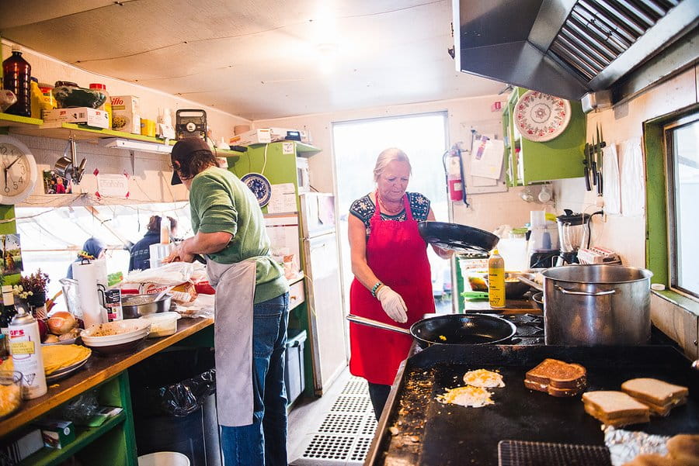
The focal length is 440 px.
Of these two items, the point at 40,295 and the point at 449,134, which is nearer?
the point at 40,295

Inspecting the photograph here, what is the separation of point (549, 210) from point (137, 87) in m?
3.62

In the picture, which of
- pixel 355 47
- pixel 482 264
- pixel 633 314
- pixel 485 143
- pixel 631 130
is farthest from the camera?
pixel 485 143

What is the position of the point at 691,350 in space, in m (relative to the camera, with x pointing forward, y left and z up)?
(1.32, -1.04, -0.36)

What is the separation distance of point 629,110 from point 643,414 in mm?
1336

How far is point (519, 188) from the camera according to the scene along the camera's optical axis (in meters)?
4.19

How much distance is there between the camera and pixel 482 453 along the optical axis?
3.06ft

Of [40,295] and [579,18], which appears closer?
[579,18]

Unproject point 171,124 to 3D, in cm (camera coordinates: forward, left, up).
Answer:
(318, 130, 79)

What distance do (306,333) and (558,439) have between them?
9.64 ft

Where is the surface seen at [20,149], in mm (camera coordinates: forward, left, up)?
(2189, 1653, 422)

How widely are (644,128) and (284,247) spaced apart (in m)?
2.68

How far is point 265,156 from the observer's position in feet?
12.5

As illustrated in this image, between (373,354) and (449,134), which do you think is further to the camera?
(449,134)

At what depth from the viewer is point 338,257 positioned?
4539 millimetres

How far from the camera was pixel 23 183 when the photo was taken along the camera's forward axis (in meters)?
2.19

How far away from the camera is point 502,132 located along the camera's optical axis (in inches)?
165

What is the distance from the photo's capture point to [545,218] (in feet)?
10.7

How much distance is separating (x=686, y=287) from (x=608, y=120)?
95cm

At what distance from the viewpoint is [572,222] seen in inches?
99.1

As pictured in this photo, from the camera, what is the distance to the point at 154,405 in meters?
2.12

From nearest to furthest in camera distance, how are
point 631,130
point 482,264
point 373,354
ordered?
point 631,130, point 373,354, point 482,264

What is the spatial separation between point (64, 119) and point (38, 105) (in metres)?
0.16
